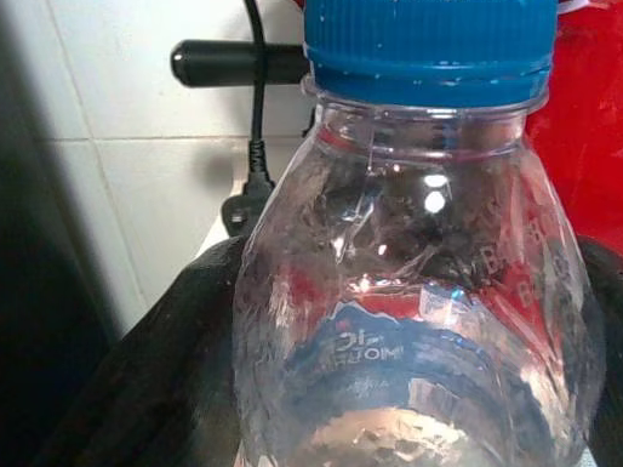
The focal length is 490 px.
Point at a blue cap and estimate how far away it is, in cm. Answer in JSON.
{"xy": [428, 23], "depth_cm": 5.7}
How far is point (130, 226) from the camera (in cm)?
51.6
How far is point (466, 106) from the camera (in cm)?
6.2
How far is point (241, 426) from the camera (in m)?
0.076
